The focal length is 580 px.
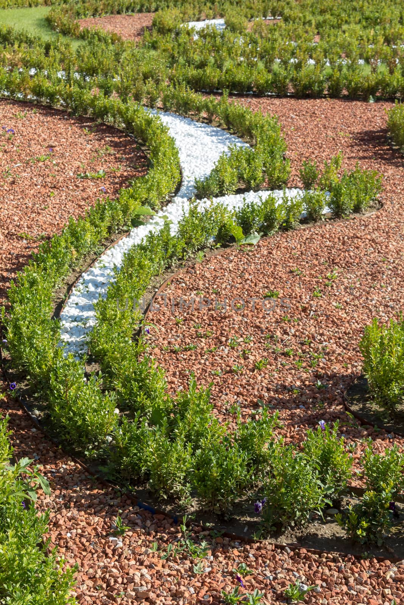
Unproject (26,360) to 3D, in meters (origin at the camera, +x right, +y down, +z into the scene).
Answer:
(-1.39, 0.46, 4.61)

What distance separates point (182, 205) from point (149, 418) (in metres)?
3.78

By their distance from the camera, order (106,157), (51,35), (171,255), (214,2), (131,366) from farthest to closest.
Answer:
(214,2)
(51,35)
(106,157)
(171,255)
(131,366)

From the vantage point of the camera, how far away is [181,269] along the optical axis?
645cm

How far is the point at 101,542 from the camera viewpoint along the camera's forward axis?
3.45 metres

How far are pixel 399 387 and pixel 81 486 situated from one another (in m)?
2.39

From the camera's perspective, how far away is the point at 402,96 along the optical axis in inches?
468

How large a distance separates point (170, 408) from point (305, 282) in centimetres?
257

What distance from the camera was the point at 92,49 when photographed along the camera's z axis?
555 inches

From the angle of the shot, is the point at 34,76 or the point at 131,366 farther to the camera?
the point at 34,76

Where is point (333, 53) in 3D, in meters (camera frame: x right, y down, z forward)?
(3.20, -6.09, 14.17)

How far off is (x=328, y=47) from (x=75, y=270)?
10.9 metres

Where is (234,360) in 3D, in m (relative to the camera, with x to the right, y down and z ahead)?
(0.28, 0.51, 5.08)

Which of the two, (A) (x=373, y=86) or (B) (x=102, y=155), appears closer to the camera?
(B) (x=102, y=155)

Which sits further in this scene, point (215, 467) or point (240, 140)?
point (240, 140)

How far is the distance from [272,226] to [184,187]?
1.77 m

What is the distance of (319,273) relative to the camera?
6.28 metres

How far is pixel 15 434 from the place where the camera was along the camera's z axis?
4.30 m

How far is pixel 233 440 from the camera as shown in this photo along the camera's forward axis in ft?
13.1

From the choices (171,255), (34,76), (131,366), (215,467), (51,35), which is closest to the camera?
(215,467)

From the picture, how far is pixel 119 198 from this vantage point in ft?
24.2

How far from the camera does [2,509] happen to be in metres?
3.31

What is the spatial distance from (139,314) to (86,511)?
2.17 meters
